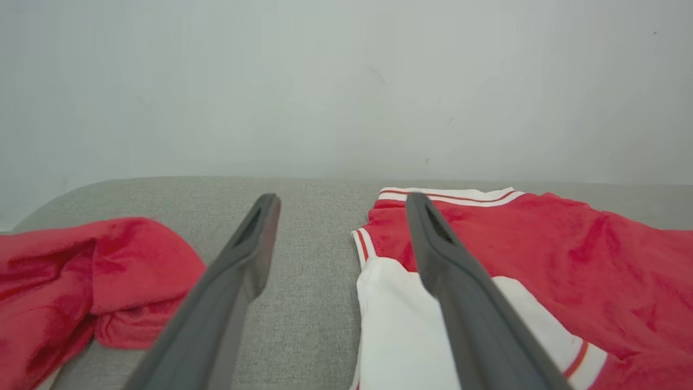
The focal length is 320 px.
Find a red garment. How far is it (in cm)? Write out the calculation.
Location: (27, 291)
Edges: (50, 229), (67, 359)
Span in the image = sqrt((67 - 50)**2 + (359 - 229)**2) = 131 px
Real span ~ 7.5 cm
Distance = focal length * real span / span in the image = 320 * 7.5 / 131 = 18.3 cm
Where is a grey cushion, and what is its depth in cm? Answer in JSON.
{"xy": [299, 345], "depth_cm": 19.2}
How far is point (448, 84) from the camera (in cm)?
60.4
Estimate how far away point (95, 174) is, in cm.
63.6
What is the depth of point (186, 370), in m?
0.055
